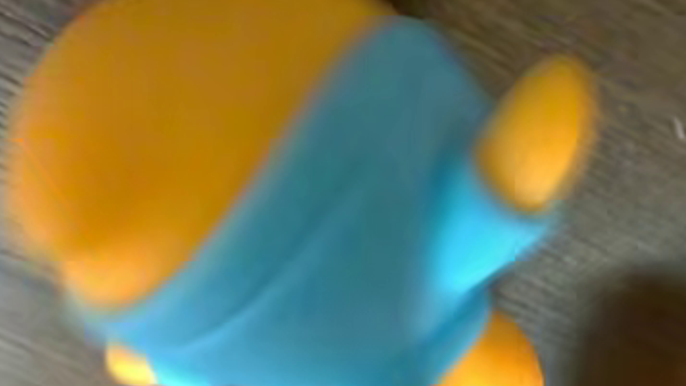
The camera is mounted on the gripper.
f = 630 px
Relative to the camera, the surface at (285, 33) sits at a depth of 8 centimeters.
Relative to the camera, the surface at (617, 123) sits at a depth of 11 centimeters.
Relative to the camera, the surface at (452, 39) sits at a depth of 11 centimeters.
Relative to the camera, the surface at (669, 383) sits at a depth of 12 centimeters.
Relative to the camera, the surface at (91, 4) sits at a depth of 11 centimeters.
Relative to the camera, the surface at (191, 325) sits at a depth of 8 centimeters.
